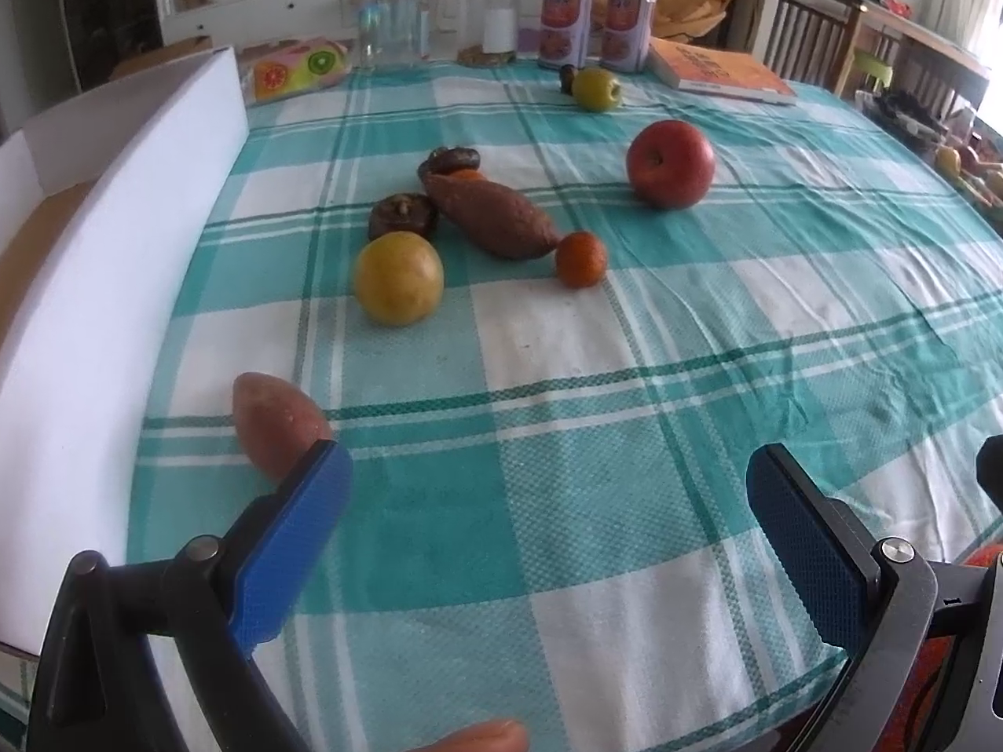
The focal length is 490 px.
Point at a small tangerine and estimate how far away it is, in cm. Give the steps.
Location: (580, 259)
Edges: (581, 231), (581, 289)
Span in pixels = 289 - 231 = 58 px
Physical span ≈ 3.3 cm
Depth = focal length · physical span / span in pixels = 490 · 3.3 / 58 = 27.9 cm
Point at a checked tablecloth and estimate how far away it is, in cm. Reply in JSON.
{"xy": [630, 355], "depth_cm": 25.3}
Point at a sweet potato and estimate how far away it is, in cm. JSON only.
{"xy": [273, 424], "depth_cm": 16.7}
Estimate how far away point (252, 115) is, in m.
0.44
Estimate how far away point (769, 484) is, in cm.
9.9
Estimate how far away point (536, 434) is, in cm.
21.5
